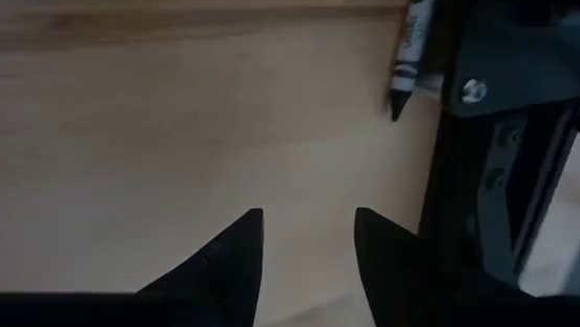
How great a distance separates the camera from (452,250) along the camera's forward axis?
0.516ft

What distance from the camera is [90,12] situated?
0.082 meters

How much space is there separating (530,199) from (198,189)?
0.147 m

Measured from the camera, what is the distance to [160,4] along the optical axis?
8.7 cm

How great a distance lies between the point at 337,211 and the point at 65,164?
99mm

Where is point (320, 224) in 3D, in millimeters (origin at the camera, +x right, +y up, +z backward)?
(13, -25, -142)

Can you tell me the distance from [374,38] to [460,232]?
9.4cm

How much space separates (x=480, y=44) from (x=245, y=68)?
0.077 meters

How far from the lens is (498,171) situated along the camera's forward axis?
5.44 inches

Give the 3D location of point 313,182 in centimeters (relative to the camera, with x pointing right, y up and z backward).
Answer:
(0.9, -0.7, -13.2)

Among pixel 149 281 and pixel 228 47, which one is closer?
pixel 228 47

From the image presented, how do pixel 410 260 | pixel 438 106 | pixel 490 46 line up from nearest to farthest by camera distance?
pixel 410 260
pixel 490 46
pixel 438 106

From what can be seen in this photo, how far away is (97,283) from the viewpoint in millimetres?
113

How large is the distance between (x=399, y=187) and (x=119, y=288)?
118 mm

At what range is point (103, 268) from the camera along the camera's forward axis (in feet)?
0.366

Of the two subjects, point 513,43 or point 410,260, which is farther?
point 513,43

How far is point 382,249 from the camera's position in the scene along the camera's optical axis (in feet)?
0.278

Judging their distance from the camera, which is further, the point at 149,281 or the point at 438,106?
the point at 438,106

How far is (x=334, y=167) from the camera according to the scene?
0.434 ft

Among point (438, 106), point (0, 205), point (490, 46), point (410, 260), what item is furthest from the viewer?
point (438, 106)

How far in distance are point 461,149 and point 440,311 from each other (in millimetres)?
97

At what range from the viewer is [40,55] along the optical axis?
8.1 centimetres

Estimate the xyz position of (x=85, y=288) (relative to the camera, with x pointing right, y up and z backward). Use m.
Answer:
(-0.069, -0.042, -0.112)
